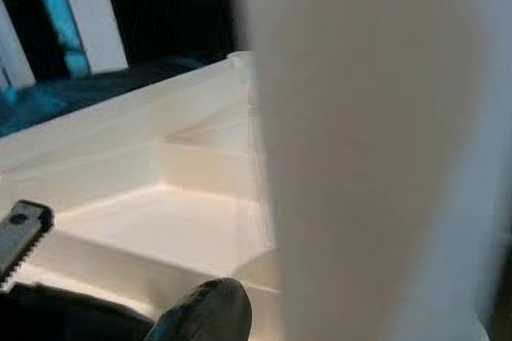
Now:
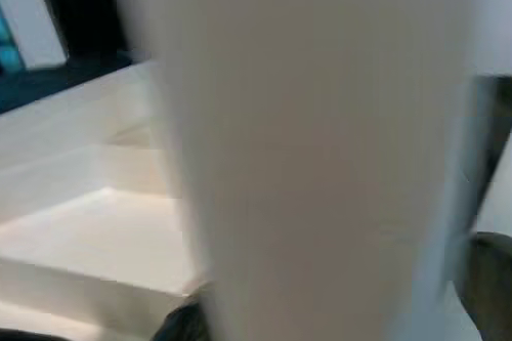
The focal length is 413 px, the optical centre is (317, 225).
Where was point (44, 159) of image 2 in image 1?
[108, 152]
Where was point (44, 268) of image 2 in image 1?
[108, 248]
